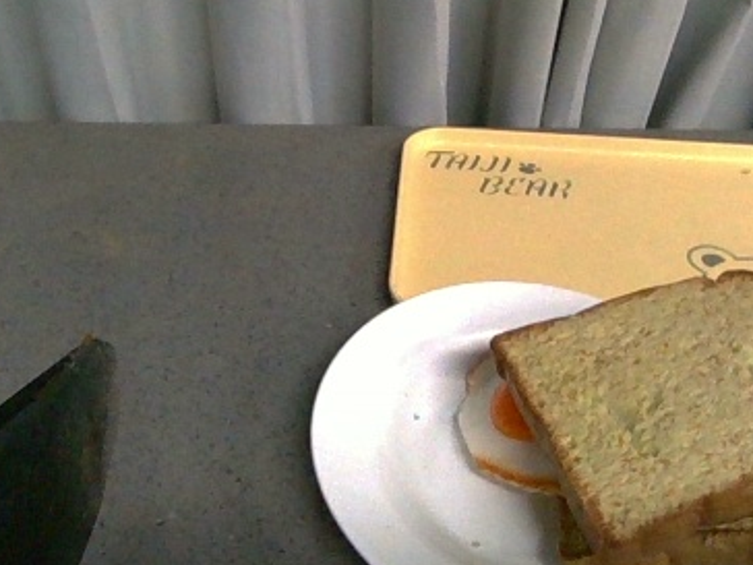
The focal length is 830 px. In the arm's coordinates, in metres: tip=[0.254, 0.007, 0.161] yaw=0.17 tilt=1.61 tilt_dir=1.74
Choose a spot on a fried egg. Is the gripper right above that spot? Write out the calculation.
Fried egg: pixel (501, 427)
Where the gripper would land: below the picture
Offset right in the picture ≈ 0.058 m
Offset up in the picture ≈ 0.207 m
Picture right, in the arm's axes = (cos(yaw), sin(yaw)) = (cos(0.17), sin(0.17)) = (0.986, 0.169)
Picture up, in the arm's axes = (-sin(yaw), cos(yaw)) = (-0.169, 0.986)
Move = offset right · picture right + offset up · picture up = 0.058 · (0.986, 0.169) + 0.207 · (-0.169, 0.986) = (0.022, 0.214) m
New position = tip + move = (0.254, 0.007) + (0.022, 0.214) = (0.276, 0.221) m
Length of the move = √(0.022² + 0.214²) = 0.215 m
Lined up (within 0.02 m)? 0.215 ≥ 0.02, so no
